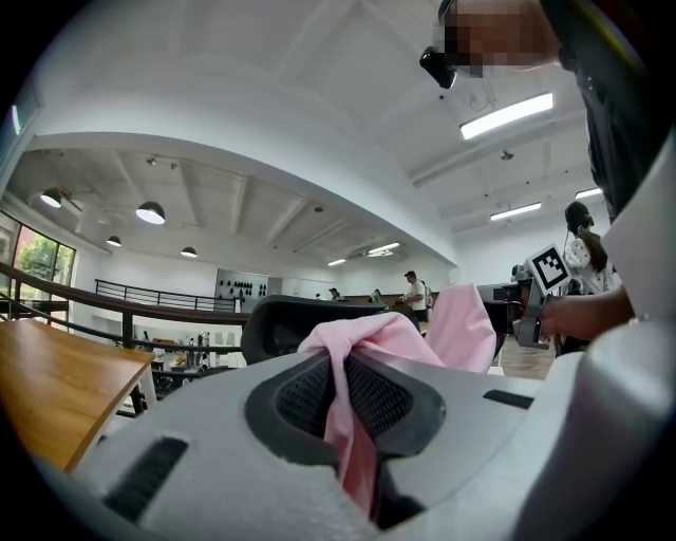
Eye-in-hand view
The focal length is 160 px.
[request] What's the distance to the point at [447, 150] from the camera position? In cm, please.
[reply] about 225.9 cm
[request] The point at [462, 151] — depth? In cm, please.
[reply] about 217.7 cm
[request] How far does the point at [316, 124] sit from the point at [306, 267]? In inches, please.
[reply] about 250.2 in
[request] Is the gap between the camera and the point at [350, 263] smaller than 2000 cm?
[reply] yes
